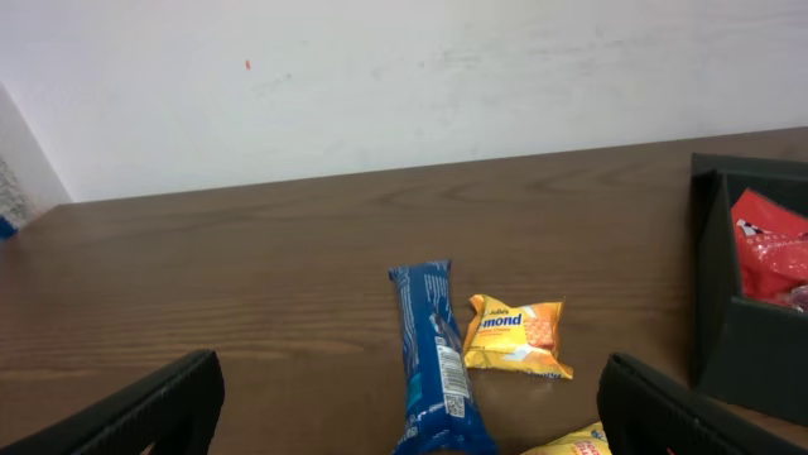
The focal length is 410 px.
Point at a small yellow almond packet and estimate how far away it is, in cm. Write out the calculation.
Position in the image: (511, 336)
Edge pixels: (469, 331), (558, 340)
Span in pixels = √((558 − 469)² + (340 − 331)²) = 89 px
Actual span ≈ 6.1 cm
Distance from the camera = focal length × actual span / span in pixels = 410 × 6.1 / 89 = 28.1 cm
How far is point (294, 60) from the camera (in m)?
0.541
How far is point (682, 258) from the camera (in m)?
0.370
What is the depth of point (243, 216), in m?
0.534
